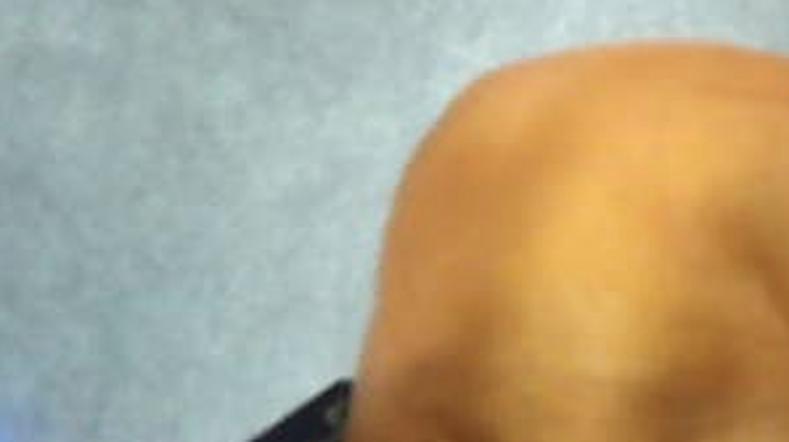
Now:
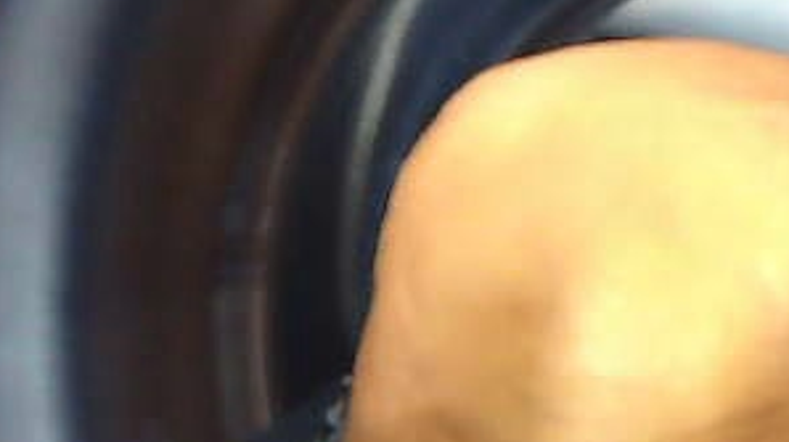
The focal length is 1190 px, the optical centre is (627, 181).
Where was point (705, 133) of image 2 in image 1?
moved
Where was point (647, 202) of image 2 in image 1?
moved
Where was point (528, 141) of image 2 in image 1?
moved
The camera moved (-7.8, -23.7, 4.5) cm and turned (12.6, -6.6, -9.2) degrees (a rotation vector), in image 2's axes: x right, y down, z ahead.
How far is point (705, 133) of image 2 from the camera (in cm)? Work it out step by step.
In image 1: it moved, so can't triangulate
Estimated depth ≈ 10.3 cm
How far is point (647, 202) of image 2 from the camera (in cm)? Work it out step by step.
In image 1: it moved, so can't triangulate
Estimated depth ≈ 9.8 cm
